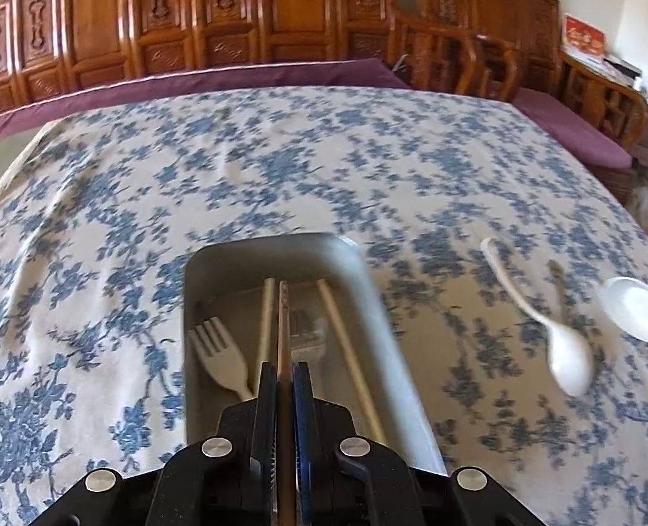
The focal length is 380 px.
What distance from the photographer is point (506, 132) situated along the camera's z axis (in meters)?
0.61

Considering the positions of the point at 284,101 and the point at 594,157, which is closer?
the point at 284,101

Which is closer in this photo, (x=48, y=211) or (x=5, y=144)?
(x=48, y=211)

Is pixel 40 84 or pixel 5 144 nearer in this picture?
pixel 5 144

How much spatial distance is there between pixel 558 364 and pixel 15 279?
49.7 cm

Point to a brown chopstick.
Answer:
(284,318)

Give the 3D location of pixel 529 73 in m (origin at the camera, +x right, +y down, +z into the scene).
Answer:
(0.902, -0.814, 1.291)

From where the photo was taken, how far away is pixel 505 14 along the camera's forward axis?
3.783ft

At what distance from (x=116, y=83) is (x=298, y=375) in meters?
1.37

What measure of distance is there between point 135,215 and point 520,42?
1616 mm

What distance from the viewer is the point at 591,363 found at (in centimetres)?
24.5

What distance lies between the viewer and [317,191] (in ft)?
1.32

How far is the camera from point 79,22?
908 mm

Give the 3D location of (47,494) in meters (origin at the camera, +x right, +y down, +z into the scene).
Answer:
(-0.175, 0.149, 0.157)

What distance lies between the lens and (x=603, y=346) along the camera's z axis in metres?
0.28

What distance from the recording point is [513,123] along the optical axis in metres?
0.65

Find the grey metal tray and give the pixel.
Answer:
(363, 285)

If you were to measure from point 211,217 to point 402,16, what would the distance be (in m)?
1.10

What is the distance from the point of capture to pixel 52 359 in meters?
0.23
